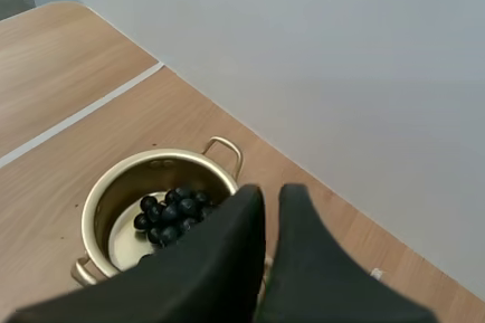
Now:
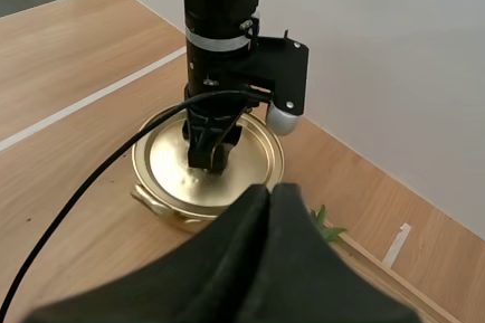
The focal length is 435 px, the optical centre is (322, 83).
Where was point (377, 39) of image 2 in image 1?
[347, 82]
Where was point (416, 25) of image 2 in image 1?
[388, 72]
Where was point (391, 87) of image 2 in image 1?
[363, 130]
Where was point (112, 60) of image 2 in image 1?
[68, 90]
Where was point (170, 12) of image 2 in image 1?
[133, 30]
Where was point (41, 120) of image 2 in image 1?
out of view
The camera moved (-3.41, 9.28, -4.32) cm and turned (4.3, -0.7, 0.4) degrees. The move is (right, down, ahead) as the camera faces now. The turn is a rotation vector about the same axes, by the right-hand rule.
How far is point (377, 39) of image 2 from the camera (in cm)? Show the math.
Same point in image 1: (347, 82)
Lens distortion: small
With the camera's turn undone = (347, 82) rotated by (-4.3, 0.7, -0.4) degrees = (353, 115)
Shift in y = 115 - 39 = 76 px
Pixels from centre = 115 - 83 = 32 px
Depth = (focal length * move down - pixels from centre * move ahead) / shift = (435 * 9.28 - 32 * (-4.32)) / 76 = (4036.8 - (-138.24)) / 76 = 4175.04 / 76 = 54.9 cm
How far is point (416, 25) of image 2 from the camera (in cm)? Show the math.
Same point in image 1: (388, 72)
Lens distortion: small
With the camera's turn undone = (388, 72) rotated by (-4.3, 0.7, -0.4) degrees = (394, 104)
Shift in y = 104 - 25 = 79 px
Pixels from centre = 104 - 83 = 21 px
Depth = (focal length * move down - pixels from centre * move ahead) / shift = (435 * 9.28 - 21 * (-4.32)) / 79 = (4036.8 - (-90.72)) / 79 = 4127.52 / 79 = 52.2 cm
